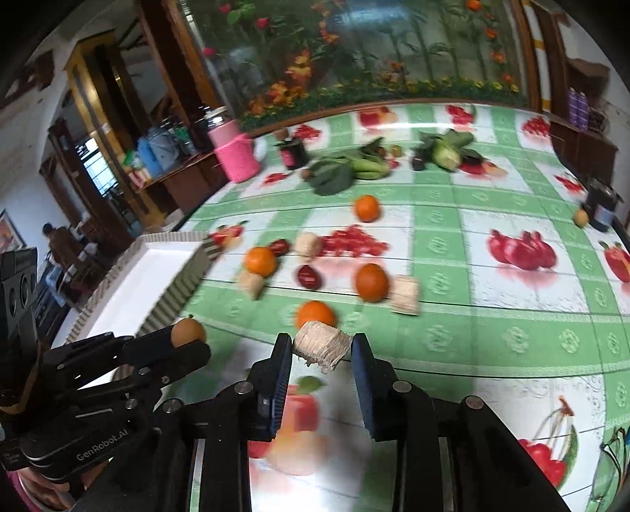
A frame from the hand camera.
1. Find the distance between the surface at <443, 340> and the surface at <444, 460>.
approx. 8.8cm
2. Which is at less depth: the surface at <443, 340> or the surface at <444, 460>?
the surface at <444, 460>
3. Distance of the surface at <153, 438> from camera < 2cm? Answer yes or no.
no
4. Need the closer of the surface at <269, 323> and the surface at <327, 400> to the camera.
the surface at <327, 400>
5. Could you tell me how far apart the surface at <269, 323> and the surface at <474, 230> really are?
approx. 23.4cm
